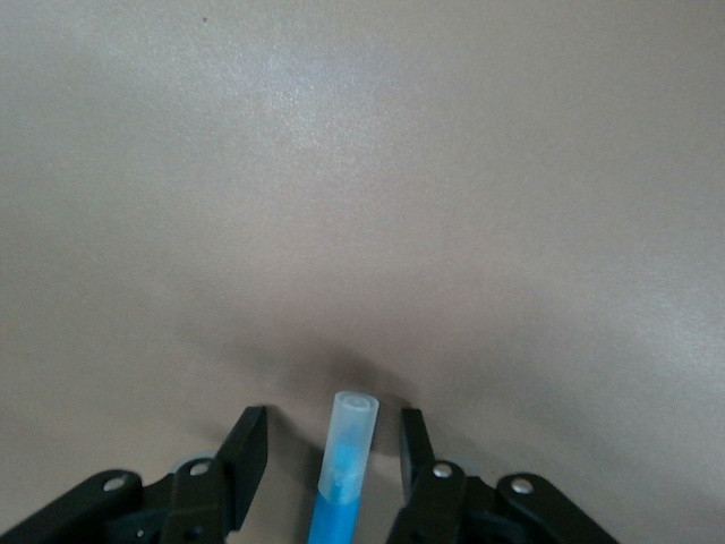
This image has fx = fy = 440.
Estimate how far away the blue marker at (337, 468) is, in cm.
15.0
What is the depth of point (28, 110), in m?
0.155
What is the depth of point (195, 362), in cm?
15.9
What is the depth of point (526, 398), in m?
0.154
